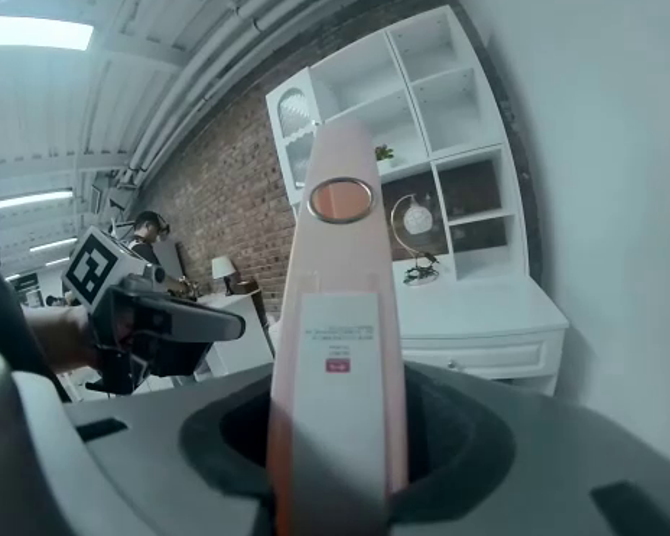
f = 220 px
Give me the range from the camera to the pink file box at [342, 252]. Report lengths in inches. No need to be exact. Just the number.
4
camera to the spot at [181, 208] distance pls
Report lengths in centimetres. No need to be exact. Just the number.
220
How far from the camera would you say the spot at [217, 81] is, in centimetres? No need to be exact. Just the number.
130
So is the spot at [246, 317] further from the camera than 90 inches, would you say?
Nope.
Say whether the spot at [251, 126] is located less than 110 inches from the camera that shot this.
Yep.
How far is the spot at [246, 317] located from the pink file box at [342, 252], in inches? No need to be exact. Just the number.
73
